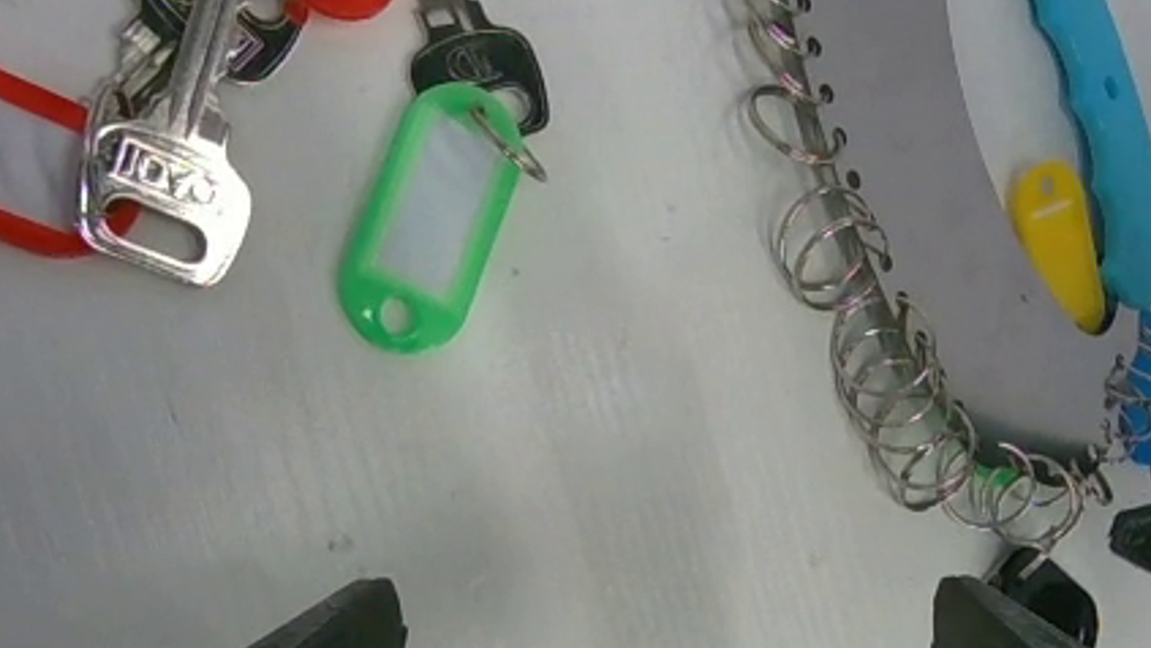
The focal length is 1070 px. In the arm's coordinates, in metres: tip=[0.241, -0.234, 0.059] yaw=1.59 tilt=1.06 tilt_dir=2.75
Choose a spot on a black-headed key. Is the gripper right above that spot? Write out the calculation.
Black-headed key: pixel (472, 50)
Where the gripper would land: (501, 582)
Offset right in the picture ≈ -0.009 m
Offset up in the picture ≈ 0.093 m
Picture right, in the arm's axes = (cos(yaw), sin(yaw)) = (cos(1.59), sin(1.59)) = (-0.019, 1.000)
Picture up, in the arm's axes = (-sin(yaw), cos(yaw)) = (-1.000, -0.019)
Move = offset right × picture right + offset up × picture up = -0.009 × (-0.019, 1.000) + 0.093 × (-1.000, -0.019) = (-0.093, -0.011) m
Goal = tip + move = (0.241, -0.234) + (-0.093, -0.011) = (0.148, -0.245) m
Length of the move = √((-0.093)² + (-0.011)²) = 0.094 m
Lined up (within 0.02 m)? 0.094 ≥ 0.02, so no
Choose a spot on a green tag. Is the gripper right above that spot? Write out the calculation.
Green tag: pixel (423, 240)
Where the gripper would land: (501, 582)
Offset right in the picture ≈ -0.017 m
Offset up in the picture ≈ 0.059 m
Picture right, in the arm's axes = (cos(yaw), sin(yaw)) = (cos(1.59), sin(1.59)) = (-0.019, 1.000)
Picture up, in the arm's axes = (-sin(yaw), cos(yaw)) = (-1.000, -0.019)
Move = offset right × picture right + offset up × picture up = -0.017 × (-0.019, 1.000) + 0.059 × (-1.000, -0.019) = (-0.059, -0.018) m
Goal = tip + move = (0.241, -0.234) + (-0.059, -0.018) = (0.182, -0.252) m
Length of the move = √((-0.059)² + (-0.018)²) = 0.062 m
Lined up (within 0.02 m)? 0.062 ≥ 0.02, so no
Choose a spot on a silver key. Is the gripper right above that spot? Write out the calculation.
Silver key: pixel (156, 159)
Where the gripper would land: (501, 582)
Offset right in the picture ≈ -0.059 m
Offset up in the picture ≈ 0.064 m
Picture right, in the arm's axes = (cos(yaw), sin(yaw)) = (cos(1.59), sin(1.59)) = (-0.019, 1.000)
Picture up, in the arm's axes = (-sin(yaw), cos(yaw)) = (-1.000, -0.019)
Move = offset right × picture right + offset up × picture up = -0.059 × (-0.019, 1.000) + 0.064 × (-1.000, -0.019) = (-0.063, -0.060) m
Goal = tip + move = (0.241, -0.234) + (-0.063, -0.060) = (0.178, -0.294) m
Length of the move = √((-0.063)² + (-0.060)²) = 0.087 m
Lined up (within 0.02 m)? 0.087 ≥ 0.02, so no
